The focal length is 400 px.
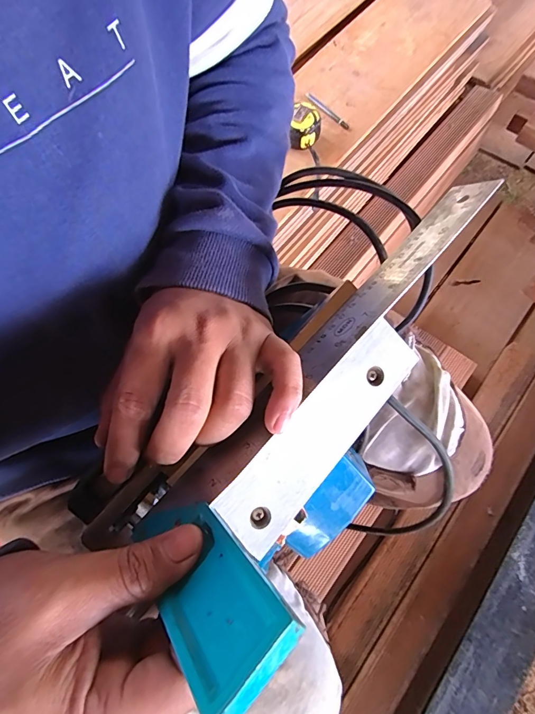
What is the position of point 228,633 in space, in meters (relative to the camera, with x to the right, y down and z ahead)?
(-0.014, 0.098, 0.142)

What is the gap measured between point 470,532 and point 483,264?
2.023ft

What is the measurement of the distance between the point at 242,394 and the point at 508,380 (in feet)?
2.711

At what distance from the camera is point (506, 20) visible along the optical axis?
1.223 metres

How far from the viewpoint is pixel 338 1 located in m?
0.857

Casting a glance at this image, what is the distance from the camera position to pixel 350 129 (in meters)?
0.702

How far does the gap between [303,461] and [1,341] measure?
0.645ft

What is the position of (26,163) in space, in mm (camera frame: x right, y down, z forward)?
(-115, -93, 191)

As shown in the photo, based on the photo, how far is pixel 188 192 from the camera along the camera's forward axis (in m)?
0.267

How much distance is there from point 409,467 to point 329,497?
0.102 metres

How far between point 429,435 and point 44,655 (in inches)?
10.55

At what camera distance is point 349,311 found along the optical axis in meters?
0.247

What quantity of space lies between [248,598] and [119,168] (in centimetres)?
21.3

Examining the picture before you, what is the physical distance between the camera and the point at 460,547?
0.715 metres

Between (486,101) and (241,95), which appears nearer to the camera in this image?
(241,95)

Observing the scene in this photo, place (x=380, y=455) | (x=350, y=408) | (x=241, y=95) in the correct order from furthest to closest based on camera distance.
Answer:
1. (x=380, y=455)
2. (x=241, y=95)
3. (x=350, y=408)

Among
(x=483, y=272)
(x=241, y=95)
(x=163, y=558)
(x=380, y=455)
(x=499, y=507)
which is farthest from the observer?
(x=483, y=272)

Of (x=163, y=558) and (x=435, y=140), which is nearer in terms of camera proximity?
(x=163, y=558)

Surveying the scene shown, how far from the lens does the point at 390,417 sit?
0.327 meters

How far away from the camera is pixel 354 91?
737 mm

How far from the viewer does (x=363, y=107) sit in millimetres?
719

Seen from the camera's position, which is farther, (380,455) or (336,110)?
(336,110)

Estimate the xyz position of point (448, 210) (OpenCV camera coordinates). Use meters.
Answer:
(0.120, -0.097, 0.265)
